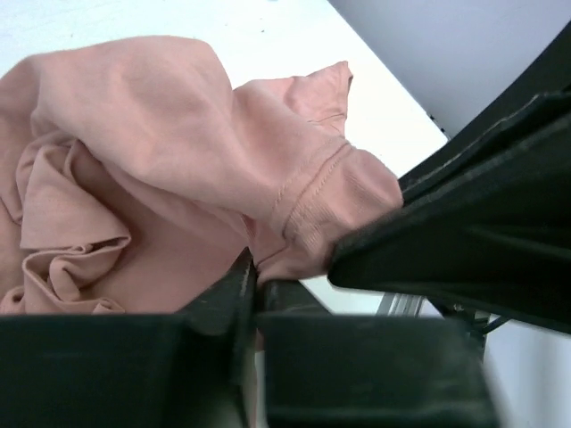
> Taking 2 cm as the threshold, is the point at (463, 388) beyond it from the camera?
yes
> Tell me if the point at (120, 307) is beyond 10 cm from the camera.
yes
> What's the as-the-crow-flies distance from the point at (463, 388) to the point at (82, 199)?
It's about 18 cm.
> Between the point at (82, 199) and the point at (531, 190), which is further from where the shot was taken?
The point at (82, 199) is deeper.
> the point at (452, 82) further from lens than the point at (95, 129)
yes
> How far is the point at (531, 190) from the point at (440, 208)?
Straight line: 2 cm.
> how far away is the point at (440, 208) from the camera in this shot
I'd estimate 8 cm.
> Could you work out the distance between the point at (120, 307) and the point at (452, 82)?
It comes to 63 cm.
